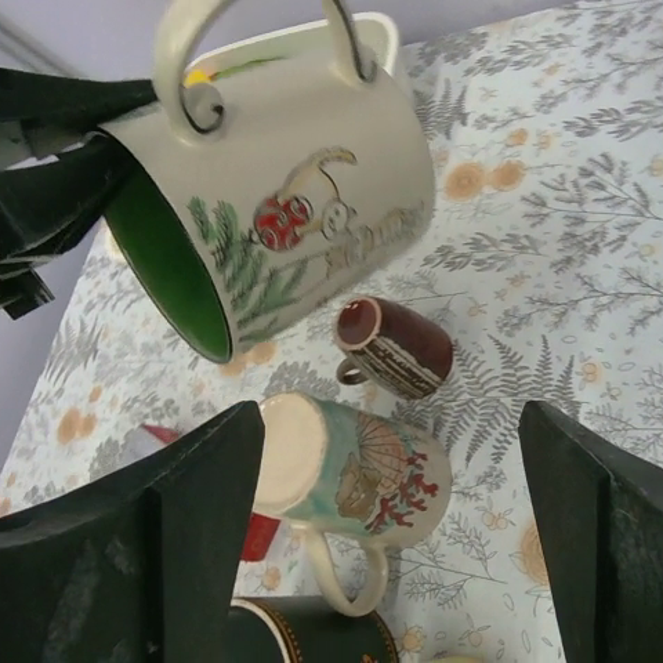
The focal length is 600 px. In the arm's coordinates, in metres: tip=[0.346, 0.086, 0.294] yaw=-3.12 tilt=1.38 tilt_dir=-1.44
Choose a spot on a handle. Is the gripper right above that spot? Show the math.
Handle: at (195, 109)
Going straight down, the gripper lands at: (628, 546)
Error right in the image ≈ -0.051 m
Error up in the image ≈ 0.100 m
Image right, in the arm's axes = (cos(yaw), sin(yaw)) = (cos(-3.12), sin(-3.12)) = (-1.000, -0.022)
Image up, in the arm's axes = (-sin(yaw), cos(yaw)) = (0.022, -1.000)
Move = error right × image right + error up × image up = -0.051 × (-1.000, -0.022) + 0.100 × (0.022, -1.000) = (0.053, -0.099) m
Goal = tip + move = (0.346, 0.086) + (0.053, -0.099) = (0.399, -0.013) m
Length of the move = √(0.053² + (-0.099)²) = 0.112 m
Lined up (within 0.02 m)? 0.112 ≥ 0.02, so no
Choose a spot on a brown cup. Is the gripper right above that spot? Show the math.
Brown cup: at (394, 344)
Going straight down, the gripper lands at: (628, 546)
Error right in the image ≈ -0.120 m
Error up in the image ≈ 0.137 m
Image right, in the arm's axes = (cos(yaw), sin(yaw)) = (cos(-3.12), sin(-3.12)) = (-1.000, -0.022)
Image up, in the arm's axes = (-sin(yaw), cos(yaw)) = (0.022, -1.000)
Move = error right × image right + error up × image up = -0.120 × (-1.000, -0.022) + 0.137 × (0.022, -1.000) = (0.123, -0.134) m
Goal = tip + move = (0.346, 0.086) + (0.123, -0.134) = (0.469, -0.048) m
Length of the move = √(0.123² + (-0.134)²) = 0.182 m
Lined up (within 0.02 m)? 0.182 ≥ 0.02, so no
